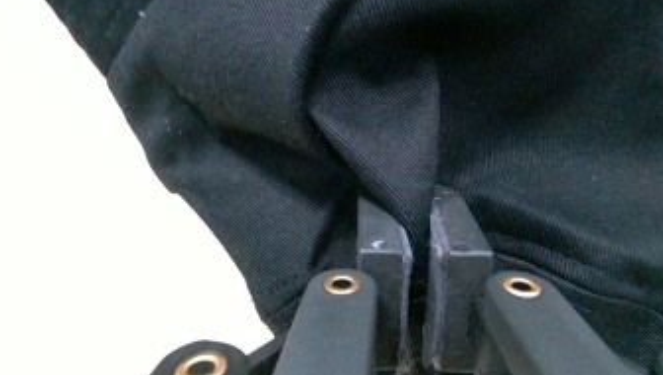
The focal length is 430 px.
<question>Can you tell how far the point at [620, 125] is from the camera, in centimetres? Leave out the unit.</question>
<answer>11.6</answer>
<question>Please tell me the depth of the spot at [559, 95] as seen from the camera. In centimetres, please. Leave out the unit.</question>
<answer>10.8</answer>
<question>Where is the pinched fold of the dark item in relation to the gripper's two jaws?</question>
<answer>The fold is between the tips of the two jaws.</answer>
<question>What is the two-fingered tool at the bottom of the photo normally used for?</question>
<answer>Gripping and holding things.</answer>
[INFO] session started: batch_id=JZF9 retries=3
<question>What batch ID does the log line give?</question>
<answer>JZF9</answer>
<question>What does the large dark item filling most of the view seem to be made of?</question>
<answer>It seems to be made of woven fabric.</answer>
<question>Let me check the distance from the point at [237, 281] to the spot at [559, 95]. In centimetres, please. Leave out the unit.</question>
<answer>15.1</answer>
<question>how far away is the point at [407, 129] from the camera in this shot
In centimetres, please. Leave out the unit.</question>
<answer>9.3</answer>
